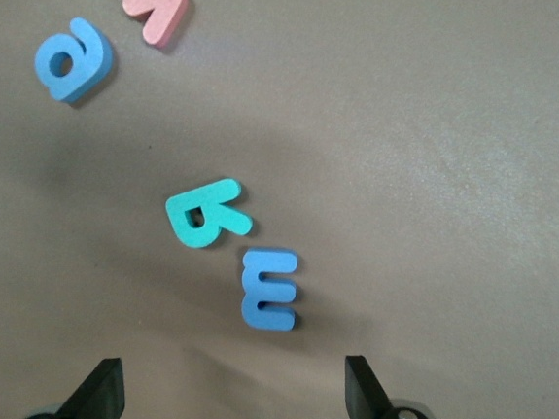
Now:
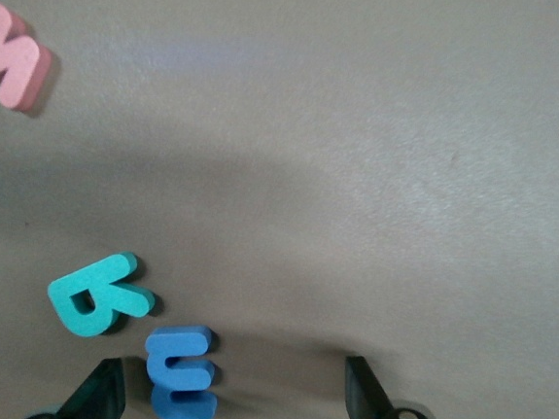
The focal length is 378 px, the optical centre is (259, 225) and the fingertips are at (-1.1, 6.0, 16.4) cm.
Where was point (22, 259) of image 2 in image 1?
[144, 176]
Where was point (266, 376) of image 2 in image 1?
[339, 298]
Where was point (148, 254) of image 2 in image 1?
[250, 183]
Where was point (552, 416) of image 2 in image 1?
out of view
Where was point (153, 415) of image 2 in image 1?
[241, 318]
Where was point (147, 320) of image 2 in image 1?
[243, 239]
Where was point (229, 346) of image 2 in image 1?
[310, 269]
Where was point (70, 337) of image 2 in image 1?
[178, 247]
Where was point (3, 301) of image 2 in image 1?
[124, 211]
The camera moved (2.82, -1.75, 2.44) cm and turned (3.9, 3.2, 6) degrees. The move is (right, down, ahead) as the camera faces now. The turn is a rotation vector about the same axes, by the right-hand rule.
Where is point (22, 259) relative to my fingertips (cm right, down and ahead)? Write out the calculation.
Match in image 1: (144, 176)
Lens distortion: small
With the camera's turn undone = (144, 176) rotated by (-3.9, -3.2, -6) degrees = (118, 215)
Disparity in x = 118 − 22 = 96 px
Pixels from centre = 118 − 259 = -141 px
Depth = (focal length × move right − pixels from centre × move ahead) / disparity = (378 × 2.82 − (-141) × 2.44) / 96 = (1065.96 − (-344.04)) / 96 = 1410 / 96 = 14.7 cm
Right of the camera = (x − centre x) × depth / focal length = (22 − 259) × 14.7 / 378 = -9.2 cm
Down from the camera = (y − centre y) × depth / focal length = (259 − 225) × 14.7 / 378 = 1.3 cm
From the fingertips = (right, down, depth) − fingertips = (-9.2, 1.3, 14.7) − (-1.1, 6.0, 16.4) = (-8.1, -4.7, -1.7) cm
Between the fingers? no
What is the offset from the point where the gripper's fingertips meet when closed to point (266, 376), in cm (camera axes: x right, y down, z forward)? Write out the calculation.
Match in image 1: (339, 298)
Lens distortion: small
With the camera's turn undone = (339, 298) rotated by (-3.9, -3.2, -6) degrees = (327, 316)
Disparity in x = 327 − 266 = 61 px
Pixels from centre = 327 − 259 = 68 px
Depth = (focal length × move right − pixels from centre × move ahead) / disparity = (378 × 2.82 − 68 × 2.44) / 61 = (1065.96 − 165.92) / 61 = 900.04 / 61 = 14.8 cm
Right of the camera = (x − centre x) × depth / focal length = (266 − 259) × 14.8 / 378 = 0.3 cm
Down from the camera = (y − centre y) × depth / focal length = (376 − 225) × 14.8 / 378 = 5.9 cm
From the fingertips = (right, down, depth) − fingertips = (0.3, 5.9, 14.8) − (-1.1, 6.0, 16.4) = (1.4, -0.1, -1.6) cm
Between the fingers? yes
